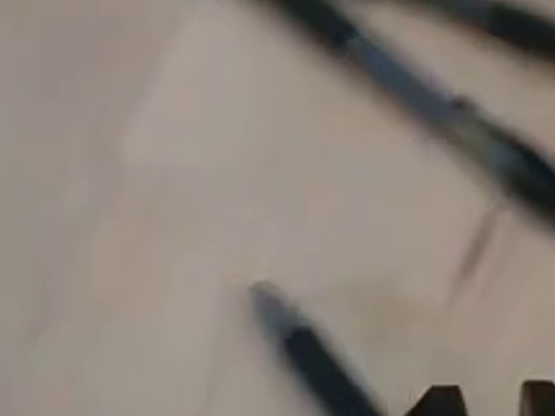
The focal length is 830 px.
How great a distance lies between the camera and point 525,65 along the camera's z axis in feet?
0.828

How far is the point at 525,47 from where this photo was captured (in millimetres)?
252

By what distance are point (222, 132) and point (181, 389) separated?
0.071 metres

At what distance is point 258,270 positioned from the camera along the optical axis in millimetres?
217

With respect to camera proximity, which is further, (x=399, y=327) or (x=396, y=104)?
(x=396, y=104)

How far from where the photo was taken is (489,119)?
24.2cm

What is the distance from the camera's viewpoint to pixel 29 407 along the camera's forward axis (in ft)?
0.651

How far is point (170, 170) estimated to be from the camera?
226 mm

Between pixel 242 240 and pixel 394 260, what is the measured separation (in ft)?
0.133

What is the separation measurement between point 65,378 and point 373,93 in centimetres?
11.4

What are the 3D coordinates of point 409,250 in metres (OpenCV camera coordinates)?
(0.036, 0.012, 0.224)

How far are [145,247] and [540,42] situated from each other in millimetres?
133

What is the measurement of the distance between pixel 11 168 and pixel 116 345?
2.11 inches

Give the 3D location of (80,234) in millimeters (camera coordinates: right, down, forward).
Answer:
(-48, 7, 217)

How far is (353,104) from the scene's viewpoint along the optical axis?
0.788 ft

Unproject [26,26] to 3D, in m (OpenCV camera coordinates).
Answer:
(-0.066, -0.048, 0.239)

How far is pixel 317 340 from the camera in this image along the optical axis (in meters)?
0.208

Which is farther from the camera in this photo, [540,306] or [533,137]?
[533,137]

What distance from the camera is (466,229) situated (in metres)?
0.228

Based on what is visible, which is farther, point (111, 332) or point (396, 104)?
point (396, 104)

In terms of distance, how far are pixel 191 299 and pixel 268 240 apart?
25 mm
